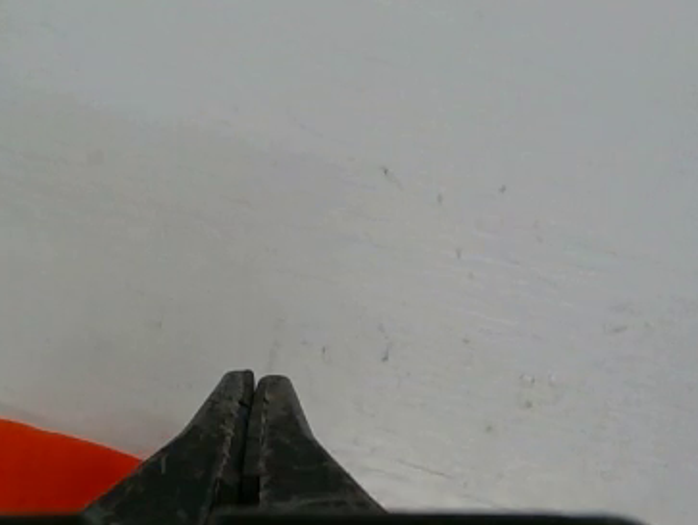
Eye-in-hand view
(1) From the camera, how far is the surface at x=289, y=274?
a: 0.228 m b: 0.460 m c: 0.324 m
Solution: a
(2) At what distance from the camera does the surface at x=216, y=358 appear?
a: 0.216 m b: 0.139 m
Solution: a
(3) Give me the range from the camera to the surface at x=83, y=375.
a: 0.408 m b: 0.108 m c: 0.791 m d: 0.210 m
Solution: d
(4) Depth estimate for the surface at x=610, y=372, please.
a: 0.226 m b: 0.156 m
Solution: a
(5) depth from camera for the surface at x=658, y=206
a: 0.486 m b: 0.248 m
Solution: b
